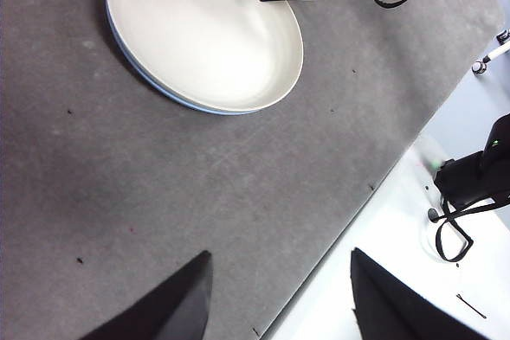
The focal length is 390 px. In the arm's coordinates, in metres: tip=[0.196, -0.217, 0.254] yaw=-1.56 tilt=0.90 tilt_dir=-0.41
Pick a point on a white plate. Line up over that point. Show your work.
White plate: at (205, 35)
Where the gripper would land: (150, 316)
Error right in the picture ≈ 0.016 m
Error up in the picture ≈ 0.280 m
Picture right, in the arm's axes = (cos(yaw), sin(yaw)) = (cos(-1.56), sin(-1.56)) = (0.011, -1.000)
Picture up, in the arm's axes = (-sin(yaw), cos(yaw)) = (1.000, 0.011)
Move = error right × picture right + error up × picture up = 0.016 × (0.011, -1.000) + 0.280 × (1.000, 0.011) = (0.280, -0.013) m
Target = tip + move = (0.196, -0.217) + (0.280, -0.013) = (0.476, -0.230) m
Distance to move = √(0.280² + (-0.013)²) = 0.280 m
Lined up already (within 0.02 m)? 0.280 ≥ 0.02, so no
